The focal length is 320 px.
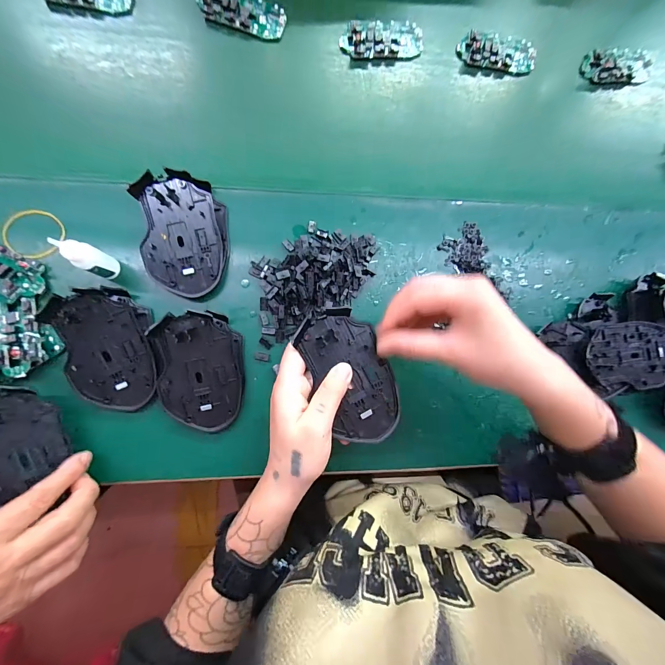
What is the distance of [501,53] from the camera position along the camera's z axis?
39.8 cm

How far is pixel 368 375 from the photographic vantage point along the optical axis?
0.277 meters

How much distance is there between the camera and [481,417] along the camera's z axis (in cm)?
35.2

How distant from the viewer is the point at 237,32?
36.7 cm

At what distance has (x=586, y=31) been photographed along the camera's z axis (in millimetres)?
546

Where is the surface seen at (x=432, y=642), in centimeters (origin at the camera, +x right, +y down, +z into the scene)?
(5.3, 16.6, 17.3)

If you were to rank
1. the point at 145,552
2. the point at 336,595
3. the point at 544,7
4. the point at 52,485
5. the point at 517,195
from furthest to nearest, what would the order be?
the point at 145,552 → the point at 544,7 → the point at 517,195 → the point at 52,485 → the point at 336,595

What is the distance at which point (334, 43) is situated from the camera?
0.382 m

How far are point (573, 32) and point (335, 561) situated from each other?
86.6 centimetres

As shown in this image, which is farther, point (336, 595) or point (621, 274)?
point (621, 274)

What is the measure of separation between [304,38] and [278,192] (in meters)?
0.191

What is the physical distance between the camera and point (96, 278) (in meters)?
0.318

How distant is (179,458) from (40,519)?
103 mm

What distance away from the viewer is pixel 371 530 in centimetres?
26.9

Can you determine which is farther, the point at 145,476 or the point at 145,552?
the point at 145,552

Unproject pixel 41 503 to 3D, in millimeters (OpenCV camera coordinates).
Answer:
(-227, 133, 251)

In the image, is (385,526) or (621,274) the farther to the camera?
(621,274)

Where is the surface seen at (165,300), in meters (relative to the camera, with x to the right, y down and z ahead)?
(-0.179, -0.034, 0.347)

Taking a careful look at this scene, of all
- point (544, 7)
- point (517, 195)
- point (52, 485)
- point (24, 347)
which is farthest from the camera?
point (544, 7)

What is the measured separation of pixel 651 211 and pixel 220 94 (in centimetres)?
52.9

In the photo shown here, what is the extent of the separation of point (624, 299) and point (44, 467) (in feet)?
2.057

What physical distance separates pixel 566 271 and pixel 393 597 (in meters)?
0.380

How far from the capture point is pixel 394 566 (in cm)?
22.4
